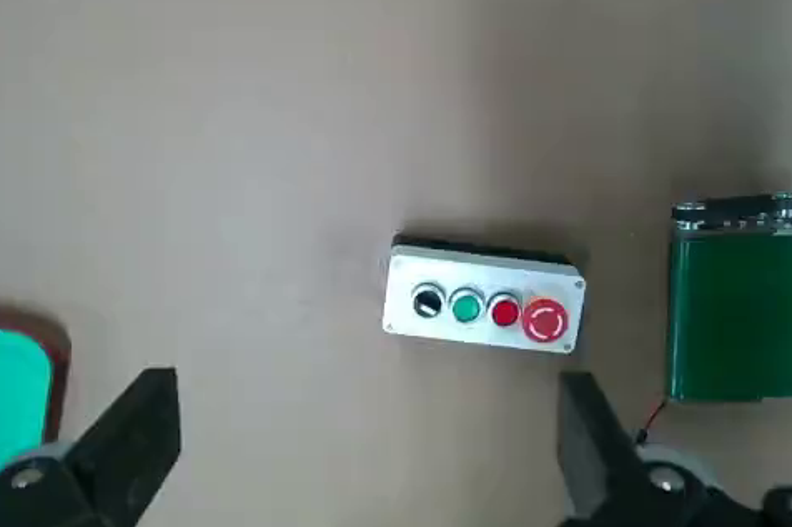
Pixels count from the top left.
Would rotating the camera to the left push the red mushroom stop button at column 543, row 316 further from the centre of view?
yes
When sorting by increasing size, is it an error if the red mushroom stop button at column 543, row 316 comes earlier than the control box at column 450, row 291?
no
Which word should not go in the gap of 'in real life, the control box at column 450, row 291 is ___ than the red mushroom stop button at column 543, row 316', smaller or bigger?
smaller
